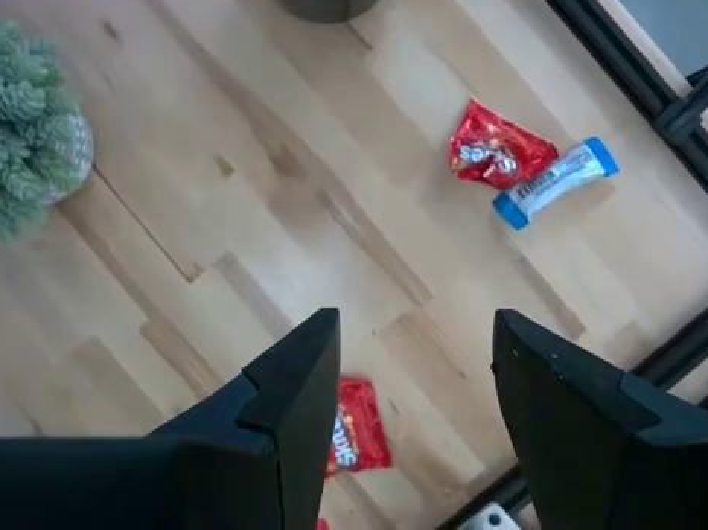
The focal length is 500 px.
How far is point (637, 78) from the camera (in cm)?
36.9
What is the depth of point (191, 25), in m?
0.393
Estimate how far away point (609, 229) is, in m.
0.386
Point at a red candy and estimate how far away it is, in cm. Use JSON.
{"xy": [500, 156], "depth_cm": 37.2}
